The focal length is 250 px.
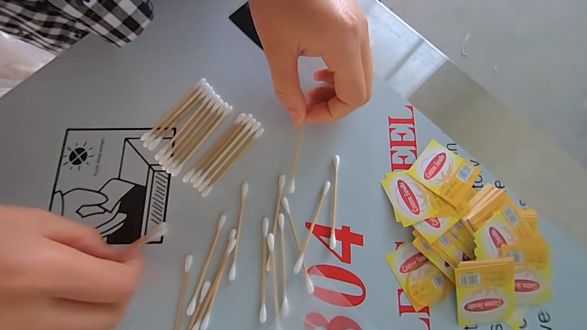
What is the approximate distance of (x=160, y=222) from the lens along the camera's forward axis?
193mm

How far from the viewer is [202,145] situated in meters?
0.20

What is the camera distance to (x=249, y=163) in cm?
20.3

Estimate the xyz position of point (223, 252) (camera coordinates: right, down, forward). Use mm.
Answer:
(-52, 66, 187)

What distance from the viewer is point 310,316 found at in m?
0.18

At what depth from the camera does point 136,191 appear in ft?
0.65

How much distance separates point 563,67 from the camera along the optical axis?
2.324 ft

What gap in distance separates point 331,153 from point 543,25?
3.126 feet

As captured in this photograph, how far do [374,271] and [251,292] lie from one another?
0.303ft

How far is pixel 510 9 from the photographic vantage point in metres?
0.78

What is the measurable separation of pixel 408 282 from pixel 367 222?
0.05m

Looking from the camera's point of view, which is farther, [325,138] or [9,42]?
[9,42]

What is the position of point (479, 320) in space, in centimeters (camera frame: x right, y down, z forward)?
(13.5, 11.3, 18.2)

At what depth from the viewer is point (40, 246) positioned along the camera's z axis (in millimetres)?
121

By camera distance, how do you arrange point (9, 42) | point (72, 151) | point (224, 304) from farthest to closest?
point (9, 42), point (72, 151), point (224, 304)

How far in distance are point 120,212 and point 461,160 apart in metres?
0.27

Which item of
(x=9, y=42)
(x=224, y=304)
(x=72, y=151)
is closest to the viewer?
(x=224, y=304)

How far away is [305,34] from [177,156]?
13.3 centimetres

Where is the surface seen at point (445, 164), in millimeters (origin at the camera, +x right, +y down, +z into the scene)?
(122, 0, 202)

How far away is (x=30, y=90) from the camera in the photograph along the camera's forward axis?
0.23 metres

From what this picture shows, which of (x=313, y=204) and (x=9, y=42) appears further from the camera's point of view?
(x=9, y=42)

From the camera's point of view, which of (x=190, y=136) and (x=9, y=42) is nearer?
(x=190, y=136)

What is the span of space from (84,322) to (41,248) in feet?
0.15
